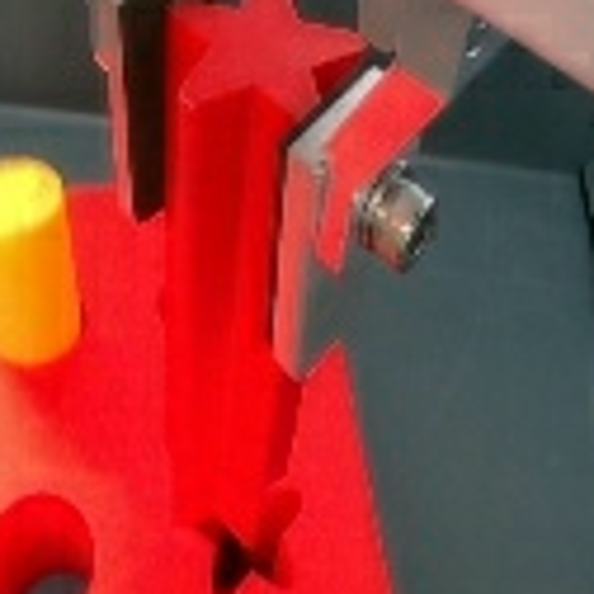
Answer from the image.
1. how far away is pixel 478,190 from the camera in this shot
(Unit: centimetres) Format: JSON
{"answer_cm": 38.8}
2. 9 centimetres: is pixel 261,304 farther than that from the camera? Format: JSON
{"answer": true}
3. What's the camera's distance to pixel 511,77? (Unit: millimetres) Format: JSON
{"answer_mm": 374}
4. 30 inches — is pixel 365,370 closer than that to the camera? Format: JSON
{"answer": true}
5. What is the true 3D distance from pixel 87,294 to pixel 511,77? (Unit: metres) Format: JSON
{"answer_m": 0.222}
